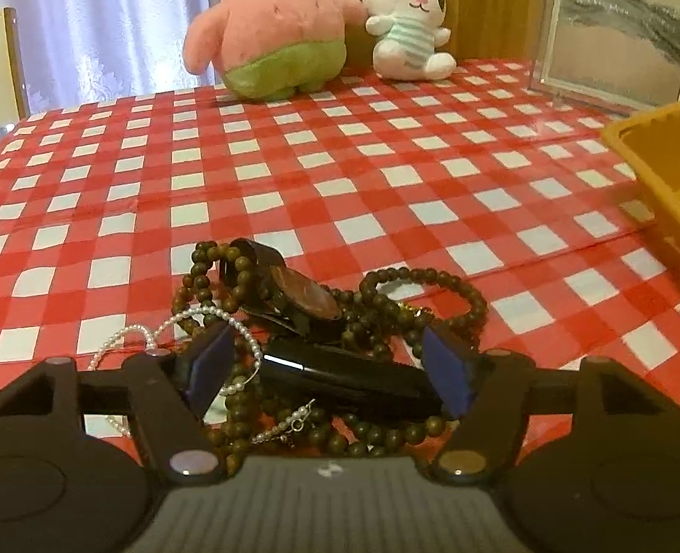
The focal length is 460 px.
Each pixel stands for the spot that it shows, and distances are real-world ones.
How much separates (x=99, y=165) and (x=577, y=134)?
1.605ft

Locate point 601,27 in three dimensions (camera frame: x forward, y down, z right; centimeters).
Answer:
(43.1, -29.1, 32.3)

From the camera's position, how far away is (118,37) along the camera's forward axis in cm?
117.0

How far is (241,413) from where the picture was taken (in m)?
0.179

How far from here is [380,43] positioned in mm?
505

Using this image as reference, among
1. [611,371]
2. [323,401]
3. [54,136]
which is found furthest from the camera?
[54,136]

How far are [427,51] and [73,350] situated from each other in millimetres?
518

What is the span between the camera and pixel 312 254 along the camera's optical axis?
0.283 meters

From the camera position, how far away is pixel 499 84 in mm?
558

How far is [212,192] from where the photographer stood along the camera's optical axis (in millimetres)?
342

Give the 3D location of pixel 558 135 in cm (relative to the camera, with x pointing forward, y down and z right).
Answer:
(42.8, -14.2, 23.2)

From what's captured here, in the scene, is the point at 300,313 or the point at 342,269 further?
the point at 342,269

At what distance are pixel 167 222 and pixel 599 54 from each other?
0.514 metres

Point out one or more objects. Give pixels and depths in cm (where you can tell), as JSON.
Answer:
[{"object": "dark watch", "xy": [301, 298], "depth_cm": 20.8}, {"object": "thin pearl chain", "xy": [139, 338]}, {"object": "white bunny plush", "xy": [409, 15], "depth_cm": 50.1}, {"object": "pink star plush", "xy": [274, 27], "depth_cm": 43.9}]

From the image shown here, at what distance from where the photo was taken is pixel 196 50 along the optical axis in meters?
0.443

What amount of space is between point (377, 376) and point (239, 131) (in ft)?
1.123

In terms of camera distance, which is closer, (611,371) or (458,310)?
(611,371)

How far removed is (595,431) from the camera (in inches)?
2.57
